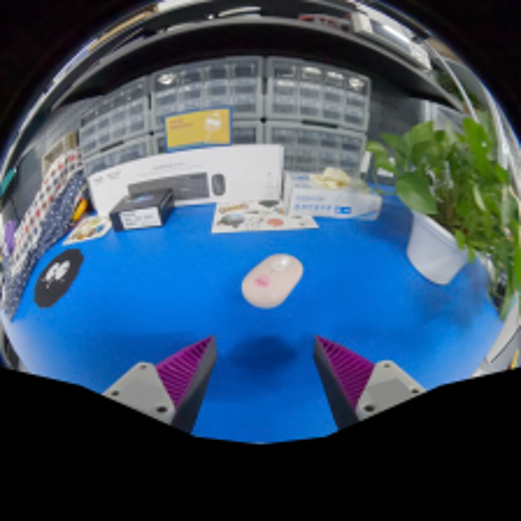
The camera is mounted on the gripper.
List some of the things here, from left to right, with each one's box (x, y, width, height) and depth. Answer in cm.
- clear plastic drawer cabinet: [84, 135, 70, 42], 41.3 cm
- small black box: [109, 188, 63, 42], 37.4 cm
- clear plastic drawer cabinet: [151, 121, 112, 33], 42.6 cm
- yellow card: [165, 107, 68, 44], 35.7 cm
- sticker sheet: [212, 200, 107, 33], 43.5 cm
- pink computer mouse: [242, 254, 60, 55], 23.8 cm
- clear plastic drawer cabinet: [265, 121, 102, 56], 46.2 cm

